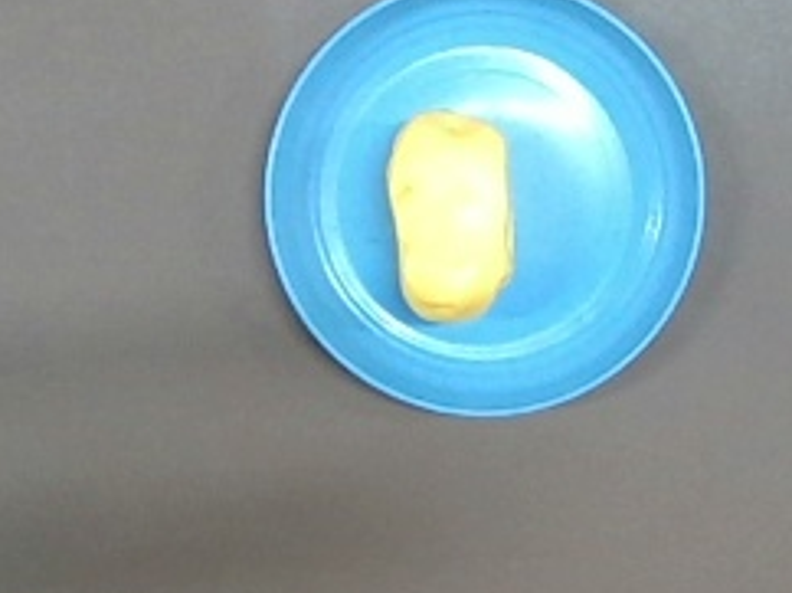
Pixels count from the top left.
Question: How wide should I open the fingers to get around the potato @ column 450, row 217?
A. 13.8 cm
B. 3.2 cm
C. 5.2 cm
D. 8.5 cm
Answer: C. 5.2 cm

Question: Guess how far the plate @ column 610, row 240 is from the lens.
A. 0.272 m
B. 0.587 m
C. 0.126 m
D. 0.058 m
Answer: B. 0.587 m

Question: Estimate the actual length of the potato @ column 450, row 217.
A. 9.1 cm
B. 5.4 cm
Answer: A. 9.1 cm

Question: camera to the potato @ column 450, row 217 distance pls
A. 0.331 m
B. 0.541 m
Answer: B. 0.541 m

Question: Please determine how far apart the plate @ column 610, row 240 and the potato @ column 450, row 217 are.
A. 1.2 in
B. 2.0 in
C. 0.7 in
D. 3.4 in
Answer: D. 3.4 in

